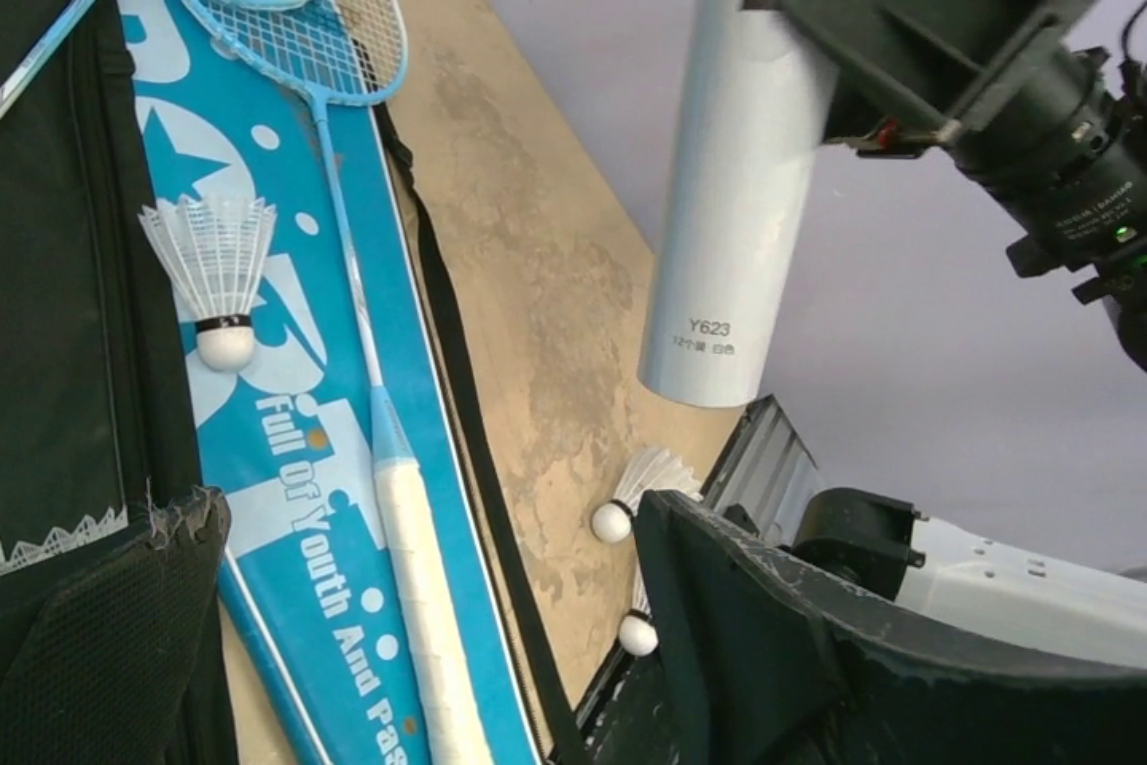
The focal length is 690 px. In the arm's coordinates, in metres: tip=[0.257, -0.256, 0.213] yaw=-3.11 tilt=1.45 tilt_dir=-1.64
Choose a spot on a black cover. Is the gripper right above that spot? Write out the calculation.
Black cover: at (8, 394)
Spot straight below the gripper: (170, 655)
Error right in the picture ≈ -0.086 m
Error up in the picture ≈ 0.089 m
Picture right, in the arm's axes = (cos(yaw), sin(yaw)) = (cos(-3.11), sin(-3.11)) = (-1.000, -0.032)
Picture up, in the arm's axes = (-sin(yaw), cos(yaw)) = (0.032, -1.000)
Move = error right * picture right + error up * picture up = -0.086 * (-1.000, -0.032) + 0.089 * (0.032, -1.000) = (0.089, -0.086) m
Target = tip + move = (0.257, -0.256) + (0.089, -0.086) = (0.346, -0.342) m
Length of the move = sqrt(0.089^2 + (-0.086)^2) = 0.124 m
Lined up (within 0.02 m)? 0.124 >= 0.02, so no
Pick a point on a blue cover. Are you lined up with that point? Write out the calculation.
Blue cover: at (230, 139)
Spot straight below the gripper: (170, 655)
Error right in the picture ≈ -0.038 m, after correcting for the viewing angle (in raw pixels, the point is right of the landing spot)
Error up in the picture ≈ 0.277 m
Picture right, in the arm's axes = (cos(yaw), sin(yaw)) = (cos(-3.11), sin(-3.11)) = (-1.000, -0.032)
Picture up, in the arm's axes = (-sin(yaw), cos(yaw)) = (0.032, -1.000)
Move = error right * picture right + error up * picture up = -0.038 * (-1.000, -0.032) + 0.277 * (0.032, -1.000) = (0.047, -0.276) m
Target = tip + move = (0.257, -0.256) + (0.047, -0.276) = (0.304, -0.532) m
Length of the move = sqrt(0.047^2 + (-0.276)^2) = 0.280 m
Lined up (within 0.02 m)? 0.280 >= 0.02, so no
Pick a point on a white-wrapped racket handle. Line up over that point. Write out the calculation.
White-wrapped racket handle: at (408, 493)
Spot straight below the gripper: (170, 655)
Error right in the picture ≈ 0.096 m
Error up in the picture ≈ 0.092 m
Picture right, in the arm's axes = (cos(yaw), sin(yaw)) = (cos(-3.11), sin(-3.11)) = (-1.000, -0.032)
Picture up, in the arm's axes = (-sin(yaw), cos(yaw)) = (0.032, -1.000)
Move = error right * picture right + error up * picture up = 0.096 * (-1.000, -0.032) + 0.092 * (0.032, -1.000) = (-0.093, -0.095) m
Target = tip + move = (0.257, -0.256) + (-0.093, -0.095) = (0.164, -0.351) m
Length of the move = sqrt((-0.093)^2 + (-0.095)^2) = 0.133 m
Already lined up (within 0.02 m)? 0.133 >= 0.02, so no
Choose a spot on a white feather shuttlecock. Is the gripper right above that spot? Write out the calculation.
White feather shuttlecock: at (211, 231)
Spot straight below the gripper: (170, 655)
Error right in the picture ≈ -0.037 m, after correcting for the viewing angle (in raw pixels, the point is right of the landing spot)
Error up in the picture ≈ 0.179 m
Picture right, in the arm's axes = (cos(yaw), sin(yaw)) = (cos(-3.11), sin(-3.11)) = (-1.000, -0.032)
Picture up, in the arm's axes = (-sin(yaw), cos(yaw)) = (0.032, -1.000)
Move = error right * picture right + error up * picture up = -0.037 * (-1.000, -0.032) + 0.179 * (0.032, -1.000) = (0.043, -0.178) m
Target = tip + move = (0.257, -0.256) + (0.043, -0.178) = (0.300, -0.434) m
Length of the move = sqrt(0.043^2 + (-0.178)^2) = 0.183 m
Lined up (within 0.02 m)? 0.183 >= 0.02, so no
